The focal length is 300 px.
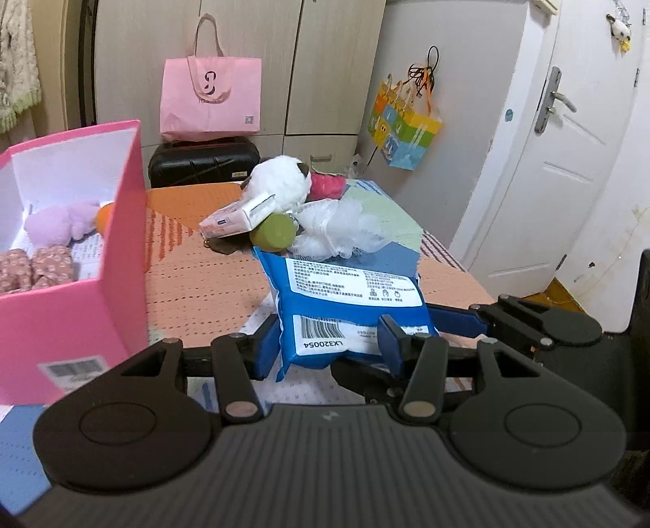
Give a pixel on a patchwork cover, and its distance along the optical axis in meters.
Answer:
(203,276), 0.270 meters

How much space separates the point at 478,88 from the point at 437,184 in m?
0.34

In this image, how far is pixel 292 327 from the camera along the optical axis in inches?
6.07

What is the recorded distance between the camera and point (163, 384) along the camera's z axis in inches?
2.42

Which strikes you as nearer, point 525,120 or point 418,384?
point 418,384

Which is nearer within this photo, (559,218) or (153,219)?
(153,219)

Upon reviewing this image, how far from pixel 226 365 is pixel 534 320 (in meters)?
0.18

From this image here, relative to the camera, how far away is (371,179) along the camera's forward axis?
4.103ft

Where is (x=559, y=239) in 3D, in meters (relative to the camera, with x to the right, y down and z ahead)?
(1.080, -0.051, 1.112)

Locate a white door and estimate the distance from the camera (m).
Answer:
(561, 163), 0.806 m

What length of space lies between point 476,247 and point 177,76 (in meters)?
1.10

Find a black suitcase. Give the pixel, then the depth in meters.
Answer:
[203,163], 0.810 meters

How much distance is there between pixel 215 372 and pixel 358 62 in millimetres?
1251

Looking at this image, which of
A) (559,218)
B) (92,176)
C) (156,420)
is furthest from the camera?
(559,218)

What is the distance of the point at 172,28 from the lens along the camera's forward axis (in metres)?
0.66

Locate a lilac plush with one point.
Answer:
[61, 223]

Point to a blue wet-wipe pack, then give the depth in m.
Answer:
[349, 301], 0.180 m

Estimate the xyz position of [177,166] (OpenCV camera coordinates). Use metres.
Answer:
(-0.436, -0.244, 0.779)

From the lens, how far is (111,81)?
0.67 metres

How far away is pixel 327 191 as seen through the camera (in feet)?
1.30

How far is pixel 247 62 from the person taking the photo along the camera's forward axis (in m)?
0.80

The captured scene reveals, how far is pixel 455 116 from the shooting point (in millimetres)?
779

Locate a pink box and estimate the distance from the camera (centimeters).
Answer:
(69, 301), 9.9 centimeters
